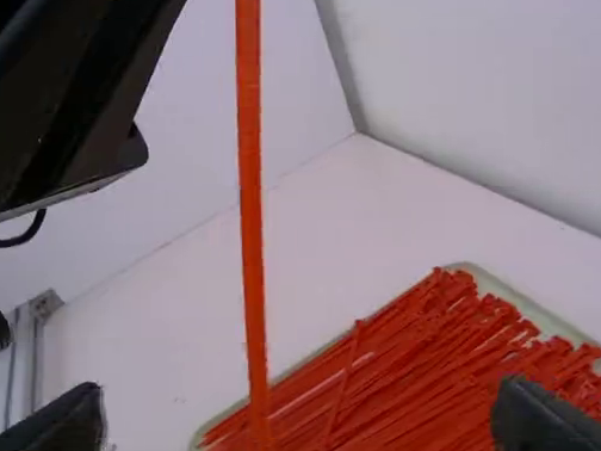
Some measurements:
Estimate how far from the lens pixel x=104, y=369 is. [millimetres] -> 628 millimetres or so.
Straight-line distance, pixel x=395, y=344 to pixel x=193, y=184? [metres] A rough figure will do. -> It comes to 0.48 metres.
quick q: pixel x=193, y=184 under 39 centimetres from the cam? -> no
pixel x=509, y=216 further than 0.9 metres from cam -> no
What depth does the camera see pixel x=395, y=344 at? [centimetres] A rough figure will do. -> Close to 49 centimetres.
